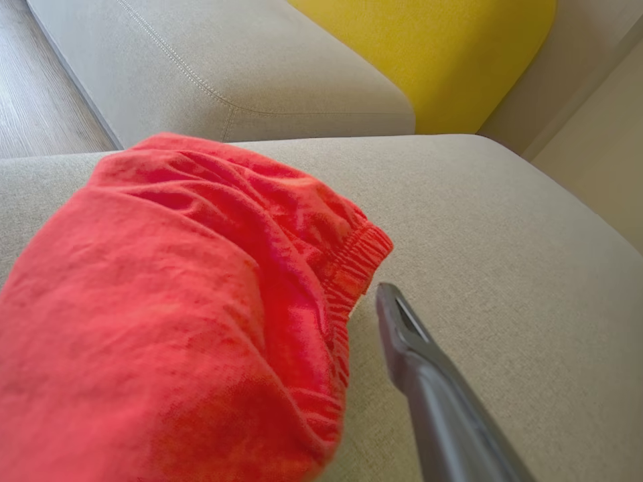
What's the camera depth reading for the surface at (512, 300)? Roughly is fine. 12in
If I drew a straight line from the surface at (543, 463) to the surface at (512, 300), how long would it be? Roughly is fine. 5in
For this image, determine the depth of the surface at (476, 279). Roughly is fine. 12in
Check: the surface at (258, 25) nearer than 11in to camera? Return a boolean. false
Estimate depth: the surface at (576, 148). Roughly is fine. 42in
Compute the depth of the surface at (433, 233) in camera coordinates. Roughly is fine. 13in
